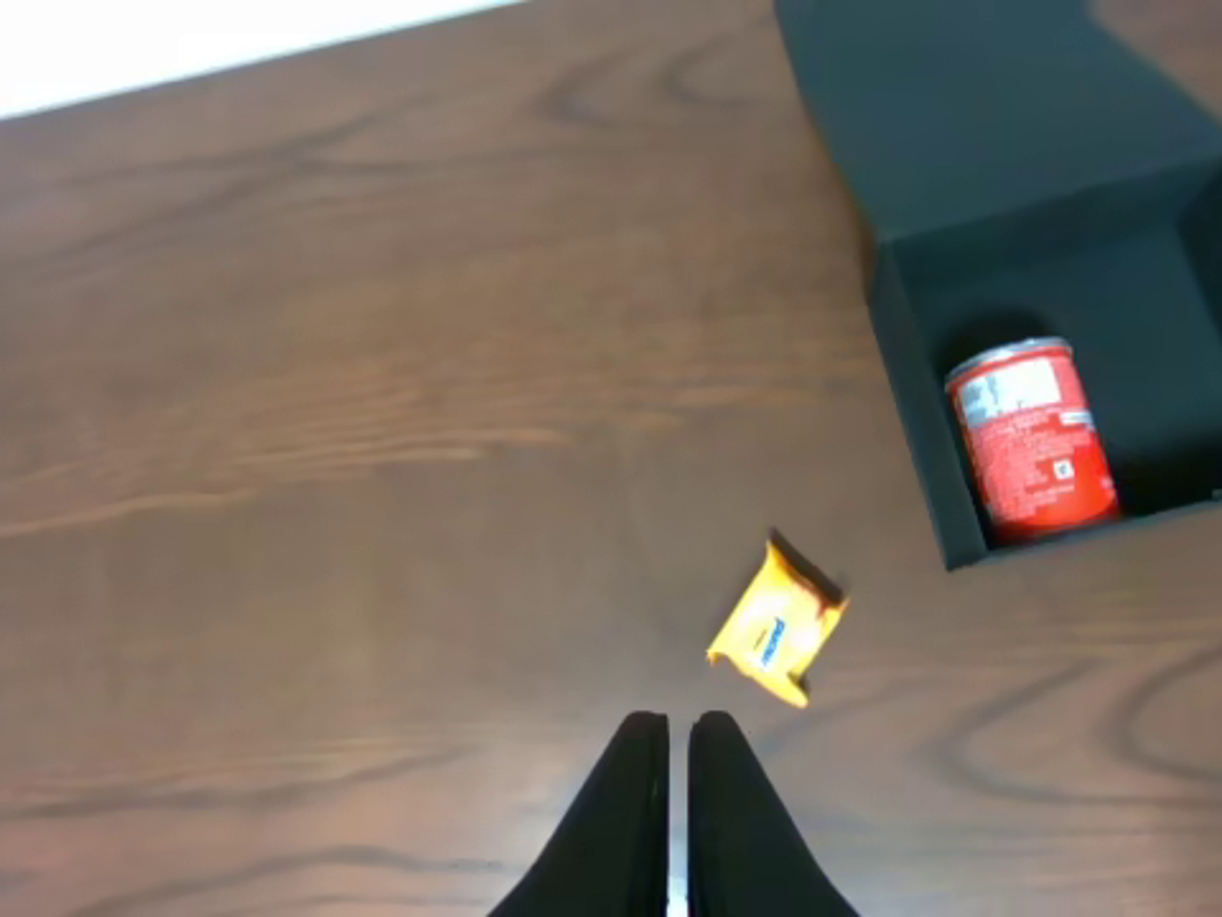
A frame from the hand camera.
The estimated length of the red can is 10.1 cm.
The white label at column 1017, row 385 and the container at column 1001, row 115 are 17.1 cm apart.
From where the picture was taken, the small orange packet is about 47.1 cm away.
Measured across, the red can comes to 6.5 cm.
